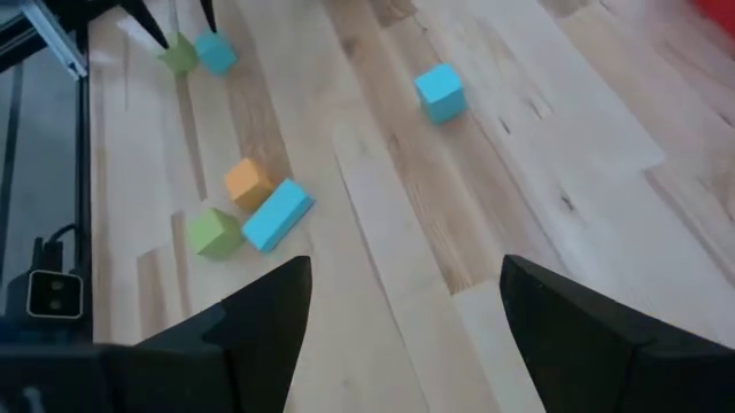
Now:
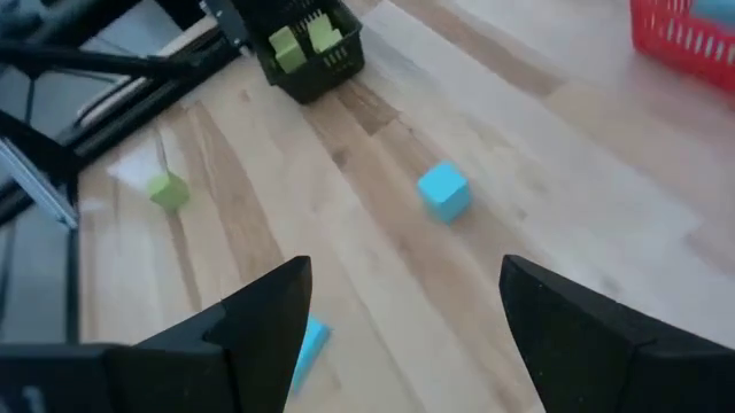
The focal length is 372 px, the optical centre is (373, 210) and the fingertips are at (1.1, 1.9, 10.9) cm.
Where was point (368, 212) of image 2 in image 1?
[366, 104]
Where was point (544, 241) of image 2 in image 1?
[522, 158]
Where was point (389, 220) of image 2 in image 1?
[384, 114]
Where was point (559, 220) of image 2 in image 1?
[540, 140]
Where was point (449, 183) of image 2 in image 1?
[444, 86]
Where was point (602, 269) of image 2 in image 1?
[563, 186]
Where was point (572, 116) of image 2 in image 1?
[582, 40]
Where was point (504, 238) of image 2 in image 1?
[486, 150]
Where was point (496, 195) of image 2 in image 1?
[488, 105]
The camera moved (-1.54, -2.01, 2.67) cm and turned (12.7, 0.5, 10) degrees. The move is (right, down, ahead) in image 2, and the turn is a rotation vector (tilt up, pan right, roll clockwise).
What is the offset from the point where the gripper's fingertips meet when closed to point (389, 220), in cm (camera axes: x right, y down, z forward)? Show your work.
In image 1: (384, 114)
Lens distortion: small
Corrected for the turn = (384, 114) rotated by (-12.7, -0.5, -10) degrees = (371, 198)
Parallax in y = 198 - 220 = -22 px
Pixels from centre = 198 - 210 = -12 px
Depth = (focal length * move down - pixels from centre * move ahead) / parallax = (372 * (-2.01) - (-12) * 2.67) / (-22) = (-747.72 - (-32.04)) / (-22) = -715.68 / (-22) = 32.5 cm
Right of the camera = (x - centre x) * depth / focal length = (389 - 373) * 32.5 / 372 = 1.4 cm
Down from the camera = (y - centre y) * depth / focal length = (220 - 210) * 32.5 / 372 = 0.9 cm
From the fingertips = (right, down, depth) - fingertips = (1.4, 0.9, 32.5) - (1.1, 1.9, 10.9) = (0.3, -1.0, 21.6) cm
Is that point where the fingertips would close? no
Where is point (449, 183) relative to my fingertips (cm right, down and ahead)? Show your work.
In image 1: (444, 86)
Lens distortion: small
Corrected for the turn = (444, 86) rotated by (-12.7, -0.5, -10) degrees = (423, 163)
Parallax in x = 423 - 449 = -26 px
Pixels from centre = 423 - 373 = 50 px
Depth = (focal length * move right - pixels from centre * move ahead) / parallax = (372 * (-1.54) - 50 * 2.67) / (-26) = (-572.88 - 133.5) / (-26) = -706.38 / (-26) = 27.2 cm
Right of the camera = (x - centre x) * depth / focal length = (449 - 373) * 27.2 / 372 = 5.6 cm
Down from the camera = (y - centre y) * depth / focal length = (183 - 210) * 27.2 / 372 = -2.0 cm
From the fingertips = (right, down, depth) - fingertips = (5.6, -2.0, 27.2) - (1.1, 1.9, 10.9) = (4.5, -3.9, 16.3) cm
Is that point where the fingertips would close? no
